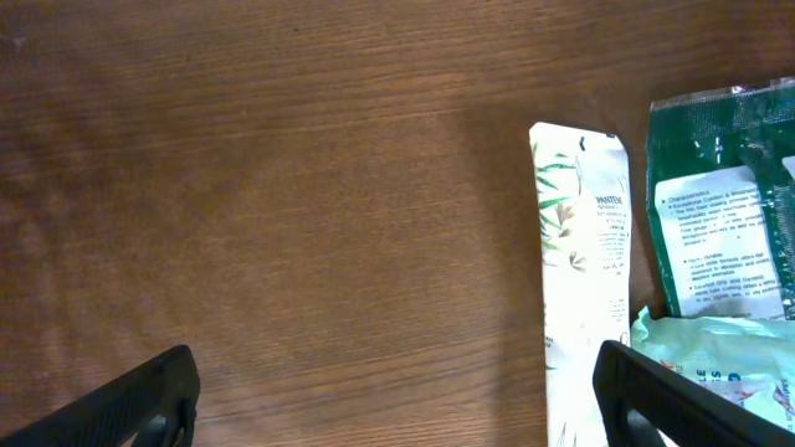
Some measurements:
**Question:** Suppose the teal packet at (733, 353) leans over sideways onto the pale pouch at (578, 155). Which side of the teal packet at (733, 353) should be propped, left or right, camera's view?
**Answer:** left

**Question:** Which direction, right or left, would the pale pouch need to go to end up on the other side of the green packet at (722, 130) as seen by the camera?
**Answer:** right

**Question:** To drag the teal packet at (733, 353) away from the centre of the photo, which way should it be pulled, right or left?
**Answer:** right

